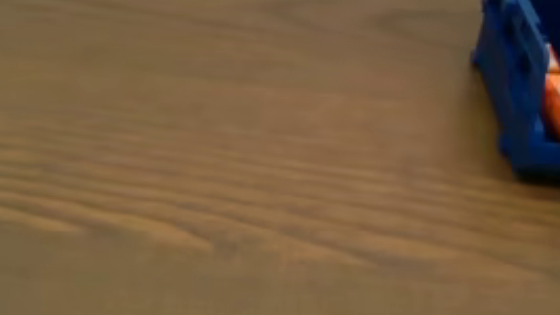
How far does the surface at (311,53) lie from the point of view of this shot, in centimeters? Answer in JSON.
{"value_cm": 47.6}
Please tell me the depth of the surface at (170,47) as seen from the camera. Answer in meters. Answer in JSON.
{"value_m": 0.468}
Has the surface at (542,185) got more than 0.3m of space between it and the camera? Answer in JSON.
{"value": true}
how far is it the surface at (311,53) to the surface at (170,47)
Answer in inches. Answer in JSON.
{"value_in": 3.9}
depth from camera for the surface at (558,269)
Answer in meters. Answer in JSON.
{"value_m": 0.337}
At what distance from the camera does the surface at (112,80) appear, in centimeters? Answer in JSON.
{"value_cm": 43.0}
